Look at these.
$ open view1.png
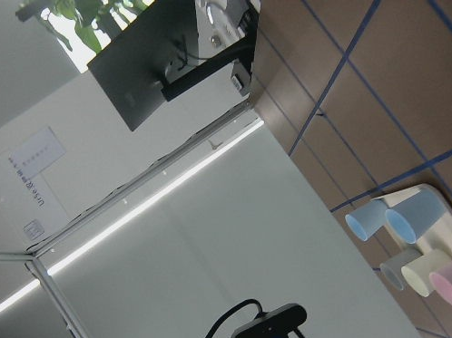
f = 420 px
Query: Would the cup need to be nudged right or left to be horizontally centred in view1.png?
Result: left
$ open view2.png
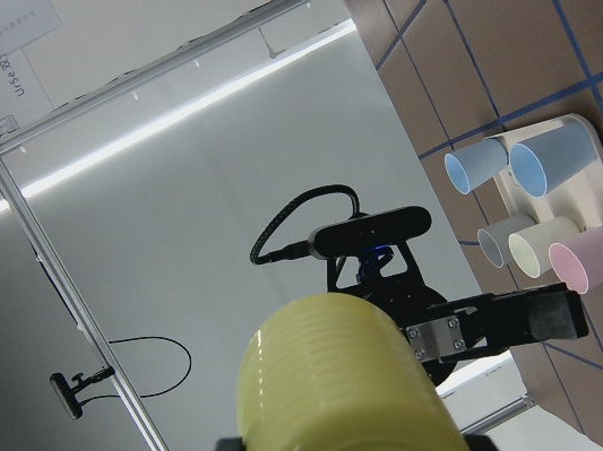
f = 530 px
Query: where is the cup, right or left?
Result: right
